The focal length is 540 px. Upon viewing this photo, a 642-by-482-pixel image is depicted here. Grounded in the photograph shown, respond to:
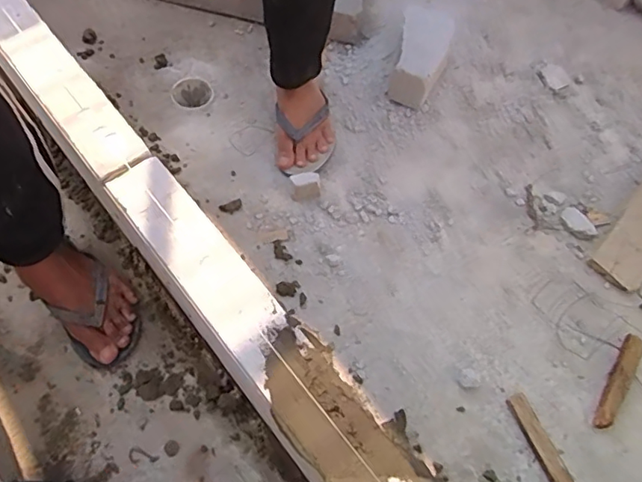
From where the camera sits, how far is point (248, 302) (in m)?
0.60

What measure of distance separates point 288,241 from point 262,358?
0.34 metres

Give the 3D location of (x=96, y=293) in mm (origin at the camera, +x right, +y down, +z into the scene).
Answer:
(-326, 77, 767)

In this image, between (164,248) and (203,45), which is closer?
(164,248)

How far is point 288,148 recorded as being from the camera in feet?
3.09

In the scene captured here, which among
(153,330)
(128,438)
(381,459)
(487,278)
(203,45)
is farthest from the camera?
(203,45)

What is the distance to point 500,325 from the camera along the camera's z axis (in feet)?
2.77

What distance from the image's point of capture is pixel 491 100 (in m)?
1.06

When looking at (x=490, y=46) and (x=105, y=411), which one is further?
(x=490, y=46)

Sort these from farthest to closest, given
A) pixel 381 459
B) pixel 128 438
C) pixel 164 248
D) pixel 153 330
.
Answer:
1. pixel 153 330
2. pixel 128 438
3. pixel 164 248
4. pixel 381 459

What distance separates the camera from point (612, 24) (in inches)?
46.08

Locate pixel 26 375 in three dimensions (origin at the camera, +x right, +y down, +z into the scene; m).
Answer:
(-0.420, 0.191, 0.748)

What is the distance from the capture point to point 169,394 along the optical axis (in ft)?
2.46

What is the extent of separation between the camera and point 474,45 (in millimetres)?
1134

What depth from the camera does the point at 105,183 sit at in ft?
2.16

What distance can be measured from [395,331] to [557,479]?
282 mm

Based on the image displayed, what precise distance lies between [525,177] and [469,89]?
0.22m

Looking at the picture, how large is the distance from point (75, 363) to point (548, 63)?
3.386 feet

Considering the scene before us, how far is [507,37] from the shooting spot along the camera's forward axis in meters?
1.15

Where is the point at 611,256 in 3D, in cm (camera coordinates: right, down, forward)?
(46.8, 2.5, 89.6)

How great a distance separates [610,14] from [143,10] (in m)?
1.00

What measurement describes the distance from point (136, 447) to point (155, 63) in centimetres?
72.4

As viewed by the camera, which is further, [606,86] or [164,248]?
[606,86]
